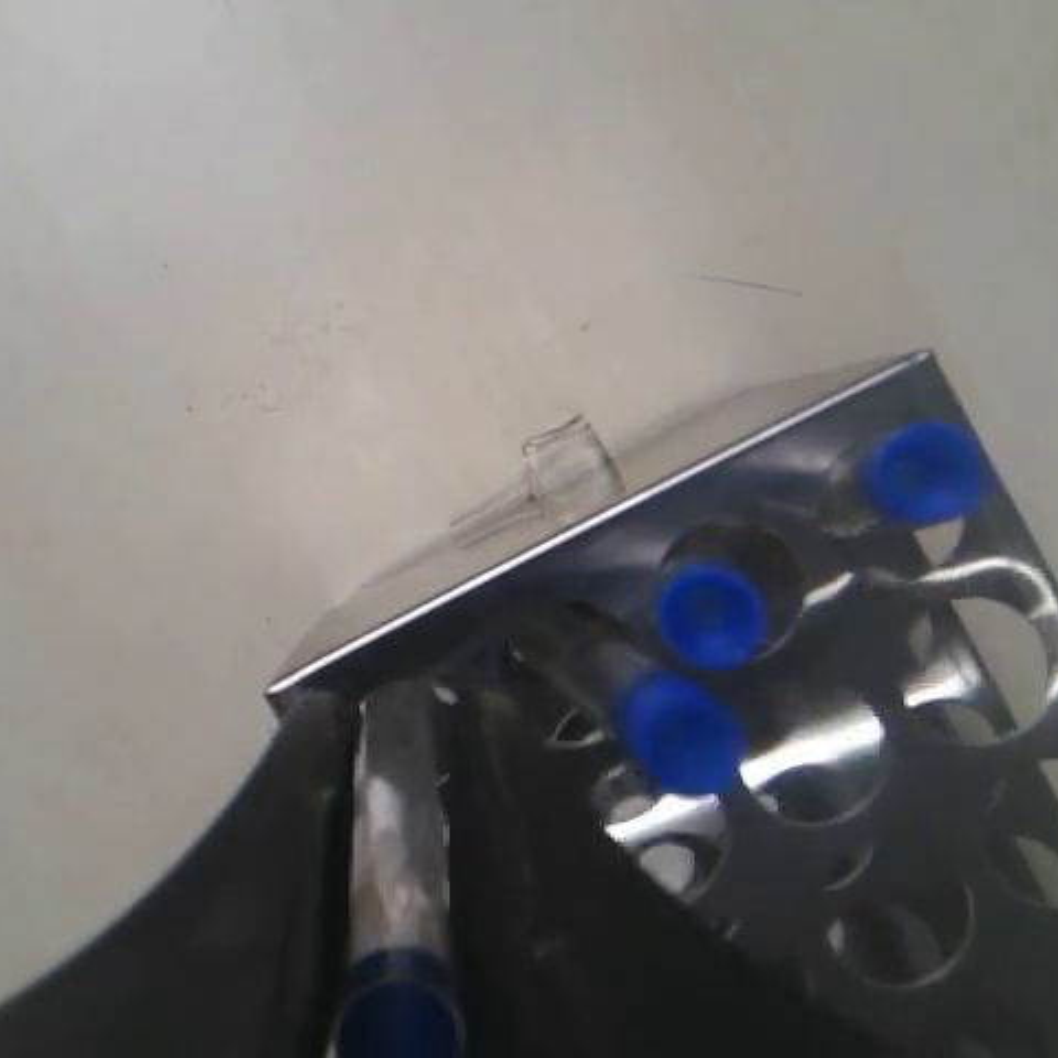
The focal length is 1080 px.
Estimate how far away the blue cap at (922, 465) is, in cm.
12.8
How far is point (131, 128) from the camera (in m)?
0.25
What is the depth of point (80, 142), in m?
0.25
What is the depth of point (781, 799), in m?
0.16
